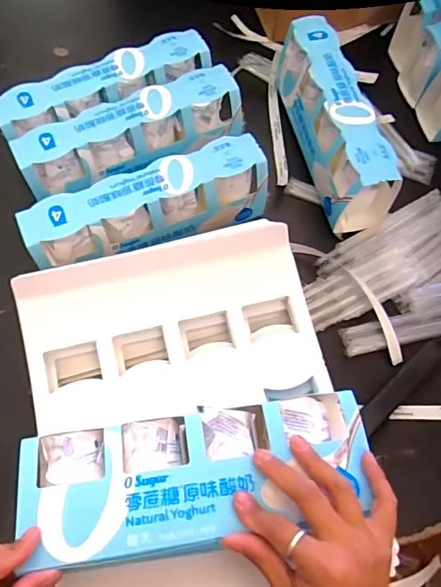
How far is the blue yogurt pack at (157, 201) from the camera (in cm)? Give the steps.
Opposite edges: (25, 247), (268, 166)
Actual span ≈ 29.2 cm
Span in pixels = sqrt((268 - 25)^2 + (247 - 166)^2) = 256 px
Focal length ≈ 460 px
Distance = focal length * actual span / span in pixels = 460 * 29.2 / 256 = 52.5 cm
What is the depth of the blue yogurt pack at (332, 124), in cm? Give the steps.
Opposite edges: (295, 19), (374, 224)
Actual span ≈ 27.9 cm
Span in pixels = sqrt((374 - 295)^2 + (224 - 19)^2) = 220 px
Distance = focal length * actual span / span in pixels = 460 * 27.9 / 220 = 58.3 cm
